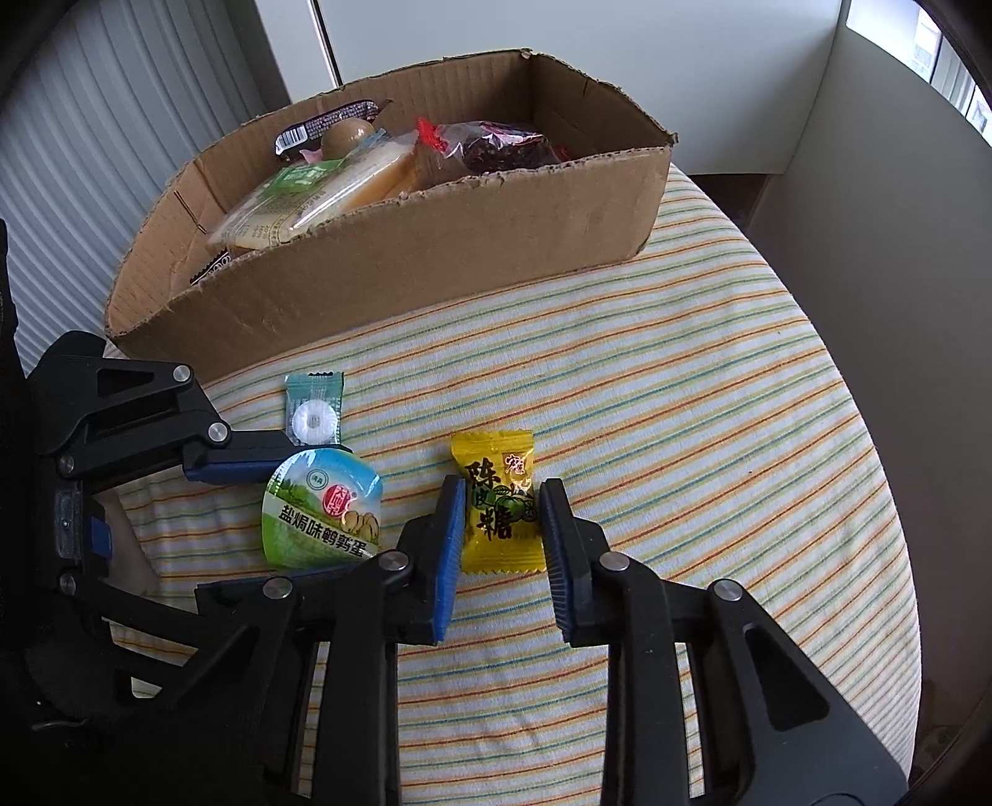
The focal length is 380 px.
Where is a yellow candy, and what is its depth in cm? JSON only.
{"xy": [499, 502], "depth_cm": 11.8}
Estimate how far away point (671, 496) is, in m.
0.122
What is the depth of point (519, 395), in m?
0.143
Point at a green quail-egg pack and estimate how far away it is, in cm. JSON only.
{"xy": [321, 509], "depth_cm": 10.7}
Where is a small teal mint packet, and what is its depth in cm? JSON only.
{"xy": [313, 411], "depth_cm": 14.0}
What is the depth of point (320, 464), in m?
0.112
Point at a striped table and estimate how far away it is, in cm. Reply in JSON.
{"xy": [712, 434], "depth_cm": 12.8}
